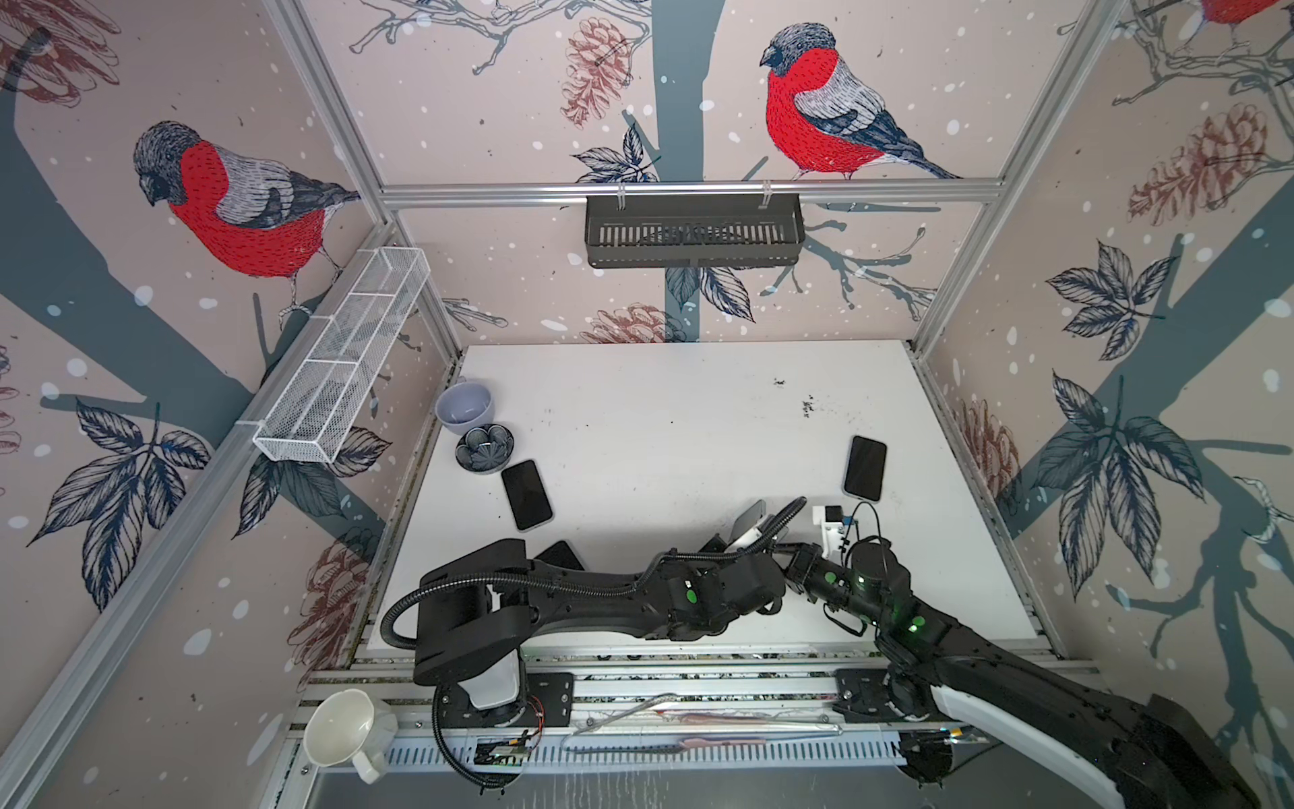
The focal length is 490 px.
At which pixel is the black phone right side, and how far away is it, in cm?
(873, 453), 105.2 cm
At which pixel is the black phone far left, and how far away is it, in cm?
(531, 506), 95.8 cm
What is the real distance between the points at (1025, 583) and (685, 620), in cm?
75.3
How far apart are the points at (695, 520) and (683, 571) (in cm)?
35.3
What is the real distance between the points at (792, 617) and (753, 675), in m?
0.114
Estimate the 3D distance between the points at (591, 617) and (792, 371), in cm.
87.6
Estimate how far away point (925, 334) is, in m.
1.238
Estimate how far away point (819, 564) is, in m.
0.733
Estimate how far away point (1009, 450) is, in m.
0.965
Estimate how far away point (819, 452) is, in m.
1.046
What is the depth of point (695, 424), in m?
1.099
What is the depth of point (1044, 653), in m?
0.814
